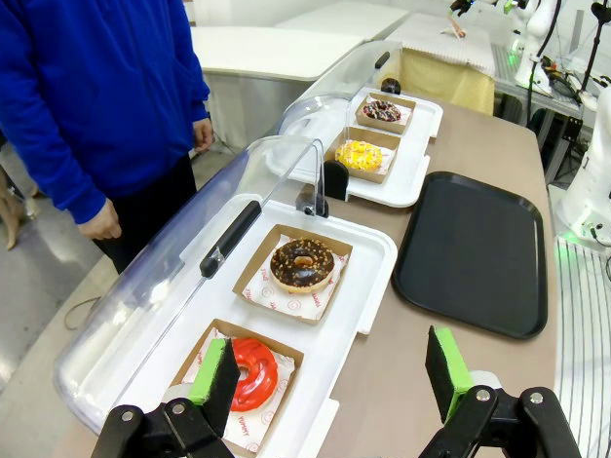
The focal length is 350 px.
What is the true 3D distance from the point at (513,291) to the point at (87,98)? 82.7 cm
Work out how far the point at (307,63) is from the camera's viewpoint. 114.2 cm
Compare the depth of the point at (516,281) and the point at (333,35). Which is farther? The point at (333,35)
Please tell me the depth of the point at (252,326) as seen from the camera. 46.9 cm
